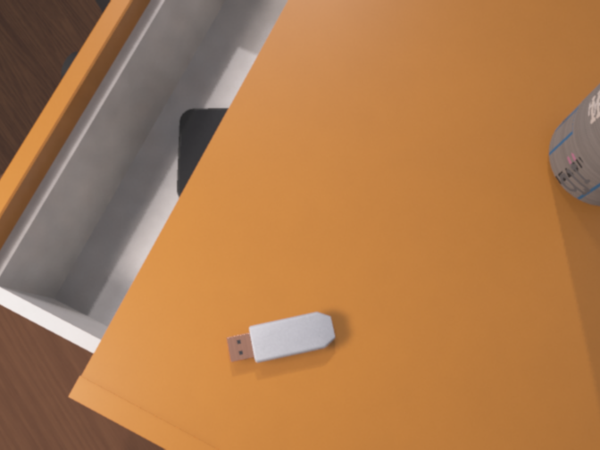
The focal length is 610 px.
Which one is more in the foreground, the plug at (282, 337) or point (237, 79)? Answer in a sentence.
Between point (237, 79) and the plug at (282, 337), the nearer to the camera turns out to be the plug at (282, 337).
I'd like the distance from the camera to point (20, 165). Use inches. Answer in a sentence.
In this image, the depth of point (20, 165) is roughly 13.5 in.
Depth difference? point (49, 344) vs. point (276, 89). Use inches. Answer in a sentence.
The additional distance from the camera to point (49, 344), beyond point (276, 89), is 12.6 in.
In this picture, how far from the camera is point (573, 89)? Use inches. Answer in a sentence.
Relative to the camera, point (573, 89) sits at a depth of 12.8 in.
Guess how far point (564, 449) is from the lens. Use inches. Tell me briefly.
From the lens, point (564, 449) is about 11.3 in away.
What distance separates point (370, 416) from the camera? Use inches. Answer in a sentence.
From where the picture was taken, point (370, 416) is about 11.5 in away.
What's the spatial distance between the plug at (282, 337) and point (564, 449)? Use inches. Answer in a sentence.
The distance from the plug at (282, 337) to point (564, 449) is 5.6 in.
